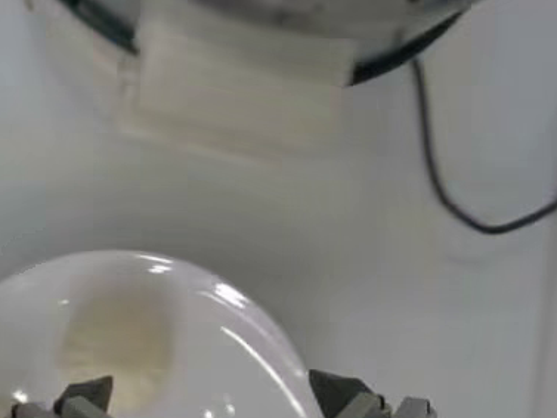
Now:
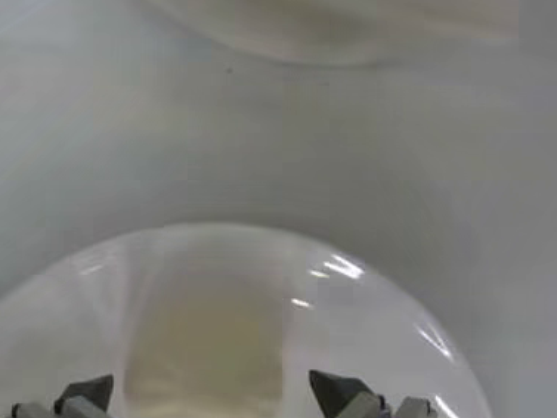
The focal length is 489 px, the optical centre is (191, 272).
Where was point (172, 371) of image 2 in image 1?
[91, 359]
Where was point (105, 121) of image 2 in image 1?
[55, 183]
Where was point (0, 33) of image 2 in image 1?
out of view
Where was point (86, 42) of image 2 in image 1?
[45, 128]
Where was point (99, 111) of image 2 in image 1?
[51, 176]
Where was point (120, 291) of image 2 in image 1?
[57, 302]
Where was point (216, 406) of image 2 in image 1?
[121, 385]
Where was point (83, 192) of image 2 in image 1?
[36, 232]
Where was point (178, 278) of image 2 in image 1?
[97, 295]
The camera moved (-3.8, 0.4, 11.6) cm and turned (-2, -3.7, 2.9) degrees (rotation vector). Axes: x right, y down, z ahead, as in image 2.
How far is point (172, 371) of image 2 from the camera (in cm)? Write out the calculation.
Match in image 1: (91, 359)
Lens distortion: small
Without the rotation = (91, 359) rotated by (2, 3.7, -2.9) degrees = (128, 345)
Disparity in x = 128 − 172 = -44 px
Pixels from centre = 128 − 191 = -63 px
Depth = (focal length × move right − pixels from centre × move ahead) ÷ disparity = (489 × (-3.8) − (-63) × 11.6) ÷ (-44) = (-1858.2 − (-730.8)) ÷ (-44) = -1127.4 ÷ (-44) = 25.6 cm
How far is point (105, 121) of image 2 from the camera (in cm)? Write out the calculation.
Match in image 1: (55, 183)
Lens distortion: small
Without the rotation = (55, 183) rotated by (2, 3.7, -2.9) degrees = (83, 173)
Disparity in y = 173 − 121 = 52 px
Pixels from centre = 173 − 272 = -99 px
Depth = (focal length × move down − pixels from centre × move ahead) ÷ disparity = (489 × 0.4 − (-99) × 11.6) ÷ 52 = (195.6 − (-1148.4)) ÷ 52 = 1344 ÷ 52 = 25.8 cm
